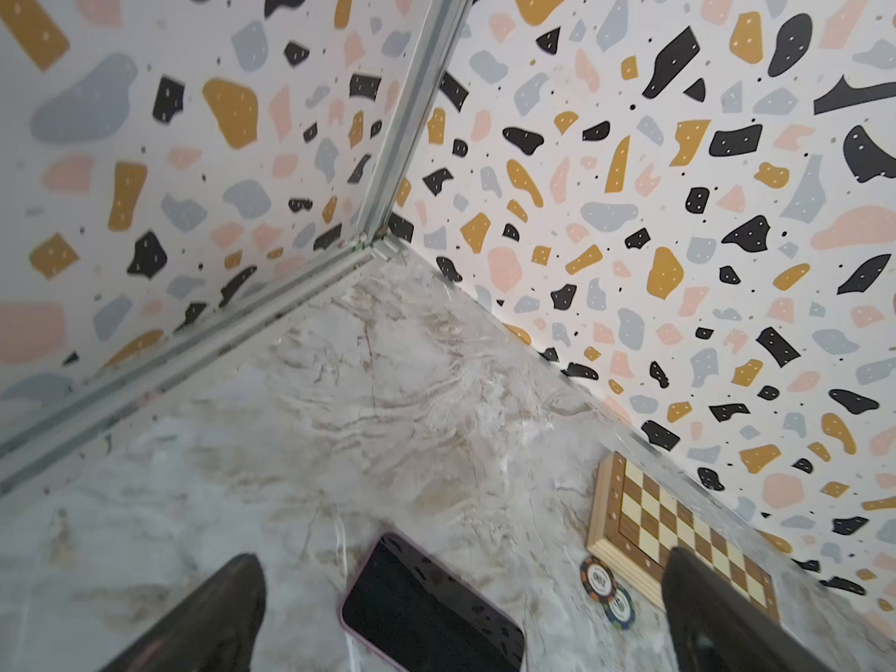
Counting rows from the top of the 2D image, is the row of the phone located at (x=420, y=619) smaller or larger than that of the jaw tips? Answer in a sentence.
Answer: The row number is larger for the phone located at (x=420, y=619).
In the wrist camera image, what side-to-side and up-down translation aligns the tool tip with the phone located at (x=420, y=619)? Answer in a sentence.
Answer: Along its own axes, the gripper should go toward the phone located at (x=420, y=619) by 3.2 centimeters to the left and 21.8 centimeters down.
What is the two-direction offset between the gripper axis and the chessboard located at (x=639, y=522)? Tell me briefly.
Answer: It's 19.0 centimeters to the right and 26.7 centimeters down.
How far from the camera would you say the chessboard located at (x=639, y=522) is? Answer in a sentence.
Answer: From where the picture was taken, the chessboard located at (x=639, y=522) is about 43.3 centimeters away.
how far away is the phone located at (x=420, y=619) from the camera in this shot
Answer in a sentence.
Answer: In camera coordinates, the phone located at (x=420, y=619) has a depth of 30.0 centimeters.
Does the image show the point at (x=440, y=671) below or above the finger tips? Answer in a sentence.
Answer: The point at (x=440, y=671) appears below the finger tips in the image.
